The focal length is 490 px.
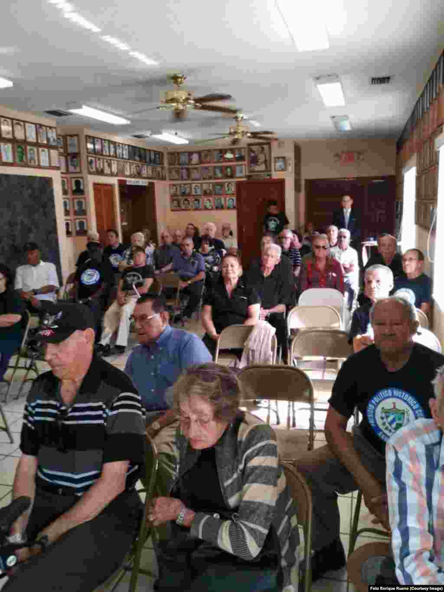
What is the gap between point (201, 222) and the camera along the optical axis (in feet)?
38.2

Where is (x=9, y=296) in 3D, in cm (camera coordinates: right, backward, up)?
(-183, -426, 0)

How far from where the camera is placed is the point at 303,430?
2.58 m

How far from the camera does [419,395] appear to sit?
1963 millimetres

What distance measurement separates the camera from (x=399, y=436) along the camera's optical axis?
1385 millimetres

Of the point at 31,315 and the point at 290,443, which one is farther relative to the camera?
the point at 31,315

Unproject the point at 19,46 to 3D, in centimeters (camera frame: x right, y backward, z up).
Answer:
(-167, -406, 205)

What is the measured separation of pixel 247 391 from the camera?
261 centimetres

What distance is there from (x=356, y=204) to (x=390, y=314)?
33.4 ft

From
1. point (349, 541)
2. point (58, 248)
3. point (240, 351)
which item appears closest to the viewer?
point (349, 541)

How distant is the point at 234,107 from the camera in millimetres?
6832

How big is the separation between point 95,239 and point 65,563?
6505mm

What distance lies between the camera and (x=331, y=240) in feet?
23.7

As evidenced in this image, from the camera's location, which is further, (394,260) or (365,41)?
(394,260)

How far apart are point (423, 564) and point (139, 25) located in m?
3.80

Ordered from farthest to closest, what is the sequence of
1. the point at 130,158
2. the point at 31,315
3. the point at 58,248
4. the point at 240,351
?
the point at 130,158 → the point at 58,248 → the point at 31,315 → the point at 240,351

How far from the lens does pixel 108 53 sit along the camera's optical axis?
4258 mm

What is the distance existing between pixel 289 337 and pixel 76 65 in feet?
10.4

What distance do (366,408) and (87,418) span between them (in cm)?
115

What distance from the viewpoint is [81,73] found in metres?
4.82

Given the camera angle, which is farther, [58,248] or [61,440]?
[58,248]

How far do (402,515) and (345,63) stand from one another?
4632 millimetres

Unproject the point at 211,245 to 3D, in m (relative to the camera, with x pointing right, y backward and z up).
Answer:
(-0.18, -8.88, 0.91)
